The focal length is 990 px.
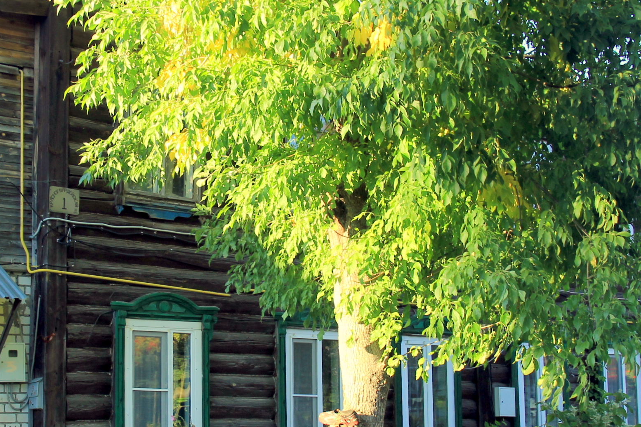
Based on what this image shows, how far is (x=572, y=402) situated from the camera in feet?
46.0

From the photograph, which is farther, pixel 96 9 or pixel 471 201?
pixel 96 9

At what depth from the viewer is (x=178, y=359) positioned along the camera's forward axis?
12.1m

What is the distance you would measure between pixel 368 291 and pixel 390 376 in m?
0.95

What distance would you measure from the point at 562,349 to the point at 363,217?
201cm

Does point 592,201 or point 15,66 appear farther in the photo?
point 15,66

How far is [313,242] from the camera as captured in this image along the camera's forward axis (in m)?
8.18

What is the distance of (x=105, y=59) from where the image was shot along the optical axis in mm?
8488

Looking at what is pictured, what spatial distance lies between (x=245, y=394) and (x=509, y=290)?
6.41m

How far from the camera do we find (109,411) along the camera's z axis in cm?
1132

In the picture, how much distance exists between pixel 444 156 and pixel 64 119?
5.93 metres

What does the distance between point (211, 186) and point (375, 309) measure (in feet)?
6.29

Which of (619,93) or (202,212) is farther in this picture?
(202,212)

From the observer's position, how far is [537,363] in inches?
302

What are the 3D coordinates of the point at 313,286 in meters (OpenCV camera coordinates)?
(-0.07, 0.66, 9.03)

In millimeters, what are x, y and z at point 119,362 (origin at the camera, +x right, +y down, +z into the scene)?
(-2365, 1749, 11427)

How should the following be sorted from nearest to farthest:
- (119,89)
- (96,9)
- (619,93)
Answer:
(619,93) → (119,89) → (96,9)

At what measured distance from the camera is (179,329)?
39.8 feet

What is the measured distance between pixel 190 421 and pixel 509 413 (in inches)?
229

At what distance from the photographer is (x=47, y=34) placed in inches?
461

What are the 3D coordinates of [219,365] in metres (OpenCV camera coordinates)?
(-1.28, 1.92, 12.38)

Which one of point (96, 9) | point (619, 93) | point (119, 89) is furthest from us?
point (96, 9)

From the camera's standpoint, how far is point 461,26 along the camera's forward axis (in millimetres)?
7225
